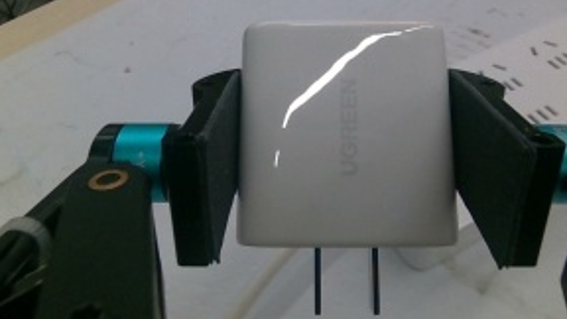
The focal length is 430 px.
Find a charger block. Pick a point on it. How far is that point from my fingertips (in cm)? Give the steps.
Where the fingertips would meet: pixel (341, 126), depth ≈ 11.4 cm
Charger block: pixel (347, 184), depth ≈ 8.0 cm
Ahead = object depth - fingertip depth = 8.0 - 11.4 = -3.4 cm
Right of the fingertips ≈ -0.2 cm
Down from the fingertips ≈ 0.9 cm
Distance = sqrt(ahead^2 + right^2 + down^2) = sqrt((-3.4)^2 + (-0.2)^2 + 0.9^2) = 3.5 cm
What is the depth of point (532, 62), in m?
0.260
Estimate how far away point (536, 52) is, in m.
0.266
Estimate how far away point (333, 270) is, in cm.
21.2
